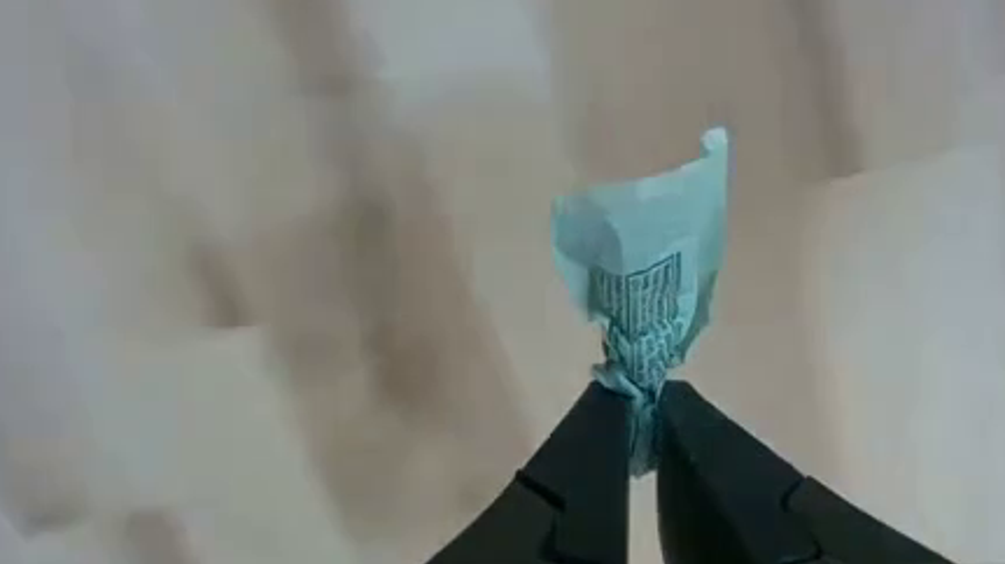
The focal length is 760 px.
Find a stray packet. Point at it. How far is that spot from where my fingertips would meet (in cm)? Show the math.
Where the fingertips would meet: pixel (657, 423), depth ~ 10.9 cm
Stray packet: pixel (637, 229), depth ~ 10.4 cm
Forward = object depth - fingertip depth = 10.4 - 10.9 = -0.5 cm
Right of the fingertips ~ -0.3 cm
Down from the fingertips ~ -2.7 cm
Total distance = sqrt(forward**2 + right**2 + down**2) = sqrt((-0.5)**2 + (-0.3)**2 + (-2.7)**2) = 2.8 cm
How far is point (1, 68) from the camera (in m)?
0.17
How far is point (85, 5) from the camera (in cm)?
16.3
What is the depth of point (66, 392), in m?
0.19
